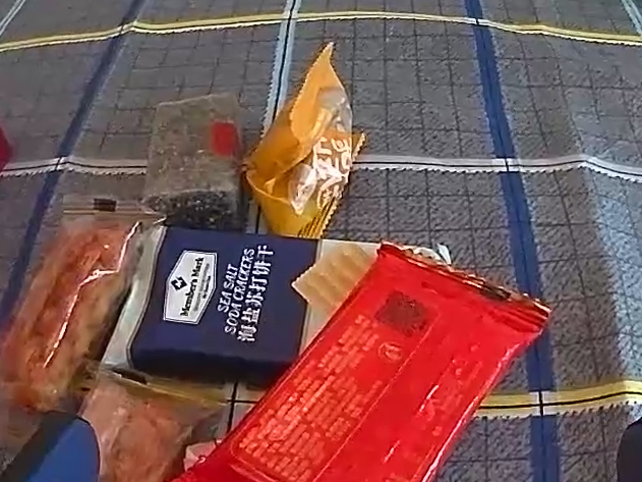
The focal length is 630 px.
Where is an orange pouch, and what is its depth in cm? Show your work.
Position in the image: (303, 159)
Endpoints: (267, 231), (342, 81)
Apparent size = sqrt((342 - 267)^2 + (231 - 81)^2) = 168 px
Physical size ≈ 6.7 cm
Distance = focal length * physical size / apparent size = 630 * 6.7 / 168 = 25.1 cm
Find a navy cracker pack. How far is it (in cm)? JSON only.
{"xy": [222, 312], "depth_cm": 20.9}
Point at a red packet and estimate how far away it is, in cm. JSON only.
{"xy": [364, 414], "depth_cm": 16.7}
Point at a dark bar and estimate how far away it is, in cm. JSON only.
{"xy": [196, 159], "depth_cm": 24.0}
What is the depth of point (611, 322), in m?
0.217
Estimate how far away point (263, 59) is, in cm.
31.7
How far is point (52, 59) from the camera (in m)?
0.332
